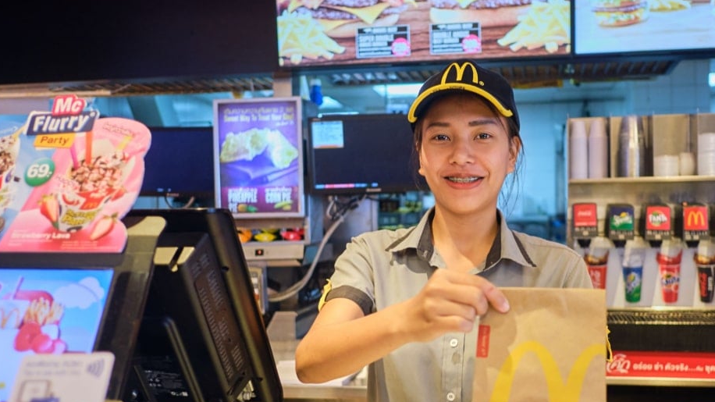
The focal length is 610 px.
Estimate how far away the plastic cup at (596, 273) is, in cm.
288.7
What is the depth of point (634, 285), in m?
2.881
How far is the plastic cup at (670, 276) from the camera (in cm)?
285.7
